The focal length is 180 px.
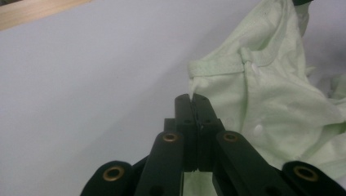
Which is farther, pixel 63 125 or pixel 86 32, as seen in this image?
pixel 86 32

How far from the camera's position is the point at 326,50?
23.5cm

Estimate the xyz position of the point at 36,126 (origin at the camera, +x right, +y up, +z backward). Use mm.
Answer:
(-116, -24, -149)

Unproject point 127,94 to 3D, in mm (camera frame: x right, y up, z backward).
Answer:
(-45, 4, -174)

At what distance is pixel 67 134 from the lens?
147 mm

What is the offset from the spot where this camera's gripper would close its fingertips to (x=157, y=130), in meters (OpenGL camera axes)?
(-0.023, -0.021, -0.041)

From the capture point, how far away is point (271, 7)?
5.84 inches

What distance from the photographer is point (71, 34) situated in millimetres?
216

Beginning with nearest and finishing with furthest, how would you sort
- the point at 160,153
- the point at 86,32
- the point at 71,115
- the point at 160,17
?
1. the point at 160,153
2. the point at 71,115
3. the point at 86,32
4. the point at 160,17

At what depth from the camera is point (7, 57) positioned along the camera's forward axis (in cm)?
18.9

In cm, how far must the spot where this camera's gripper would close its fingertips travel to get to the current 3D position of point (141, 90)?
7.8

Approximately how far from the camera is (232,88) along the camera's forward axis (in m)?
0.130

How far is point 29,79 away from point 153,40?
0.138m

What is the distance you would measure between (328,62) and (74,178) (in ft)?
0.992

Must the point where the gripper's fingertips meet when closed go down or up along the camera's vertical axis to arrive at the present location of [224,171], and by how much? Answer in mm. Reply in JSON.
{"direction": "down", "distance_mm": 20}

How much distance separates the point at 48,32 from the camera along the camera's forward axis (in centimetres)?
21.5

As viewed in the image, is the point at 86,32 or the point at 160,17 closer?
the point at 86,32

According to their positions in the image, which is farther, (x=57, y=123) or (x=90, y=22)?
(x=90, y=22)

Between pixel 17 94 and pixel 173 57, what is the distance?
0.159 metres

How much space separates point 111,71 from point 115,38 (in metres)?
0.053

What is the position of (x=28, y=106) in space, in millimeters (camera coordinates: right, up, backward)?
(-131, -8, -159)

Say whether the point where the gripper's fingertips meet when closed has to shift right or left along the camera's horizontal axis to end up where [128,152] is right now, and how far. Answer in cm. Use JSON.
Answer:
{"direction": "left", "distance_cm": 4.6}

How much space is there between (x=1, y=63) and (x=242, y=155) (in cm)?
24.4

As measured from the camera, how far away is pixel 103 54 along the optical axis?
0.201 meters

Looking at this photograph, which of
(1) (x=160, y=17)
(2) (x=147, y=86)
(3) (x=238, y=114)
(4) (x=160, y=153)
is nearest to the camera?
(4) (x=160, y=153)

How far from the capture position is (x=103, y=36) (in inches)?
8.60

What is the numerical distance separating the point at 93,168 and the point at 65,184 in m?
0.021
